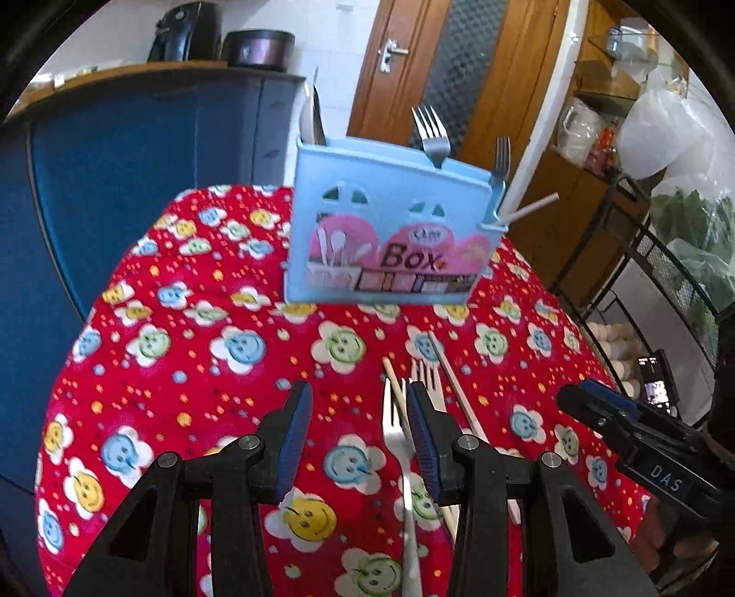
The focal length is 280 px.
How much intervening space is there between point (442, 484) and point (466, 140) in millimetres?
1458

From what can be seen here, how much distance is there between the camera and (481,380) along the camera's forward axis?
222 mm

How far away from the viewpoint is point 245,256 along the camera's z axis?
28.3cm

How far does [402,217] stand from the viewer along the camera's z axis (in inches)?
7.62

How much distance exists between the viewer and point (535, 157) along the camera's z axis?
3.453 feet

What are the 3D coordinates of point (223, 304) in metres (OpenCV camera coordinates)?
(-0.121, -0.009, 0.229)

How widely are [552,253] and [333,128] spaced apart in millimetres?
1127

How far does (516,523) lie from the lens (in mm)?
133

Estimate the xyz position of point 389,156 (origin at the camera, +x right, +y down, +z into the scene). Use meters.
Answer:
(0.024, -0.136, 0.216)

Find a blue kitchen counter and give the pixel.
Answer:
(115,129)

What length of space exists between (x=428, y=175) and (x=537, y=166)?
1305 millimetres

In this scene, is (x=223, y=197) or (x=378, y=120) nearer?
(x=223, y=197)

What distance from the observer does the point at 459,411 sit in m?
0.196

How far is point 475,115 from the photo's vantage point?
1.017 metres

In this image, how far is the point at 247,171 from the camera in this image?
0.928 metres

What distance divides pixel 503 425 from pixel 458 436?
0.148m

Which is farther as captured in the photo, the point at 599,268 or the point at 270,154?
the point at 270,154

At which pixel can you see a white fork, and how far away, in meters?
(402,455), 0.166 meters

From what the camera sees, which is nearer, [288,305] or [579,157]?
[288,305]

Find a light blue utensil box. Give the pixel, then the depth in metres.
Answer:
(391, 234), 0.201 metres
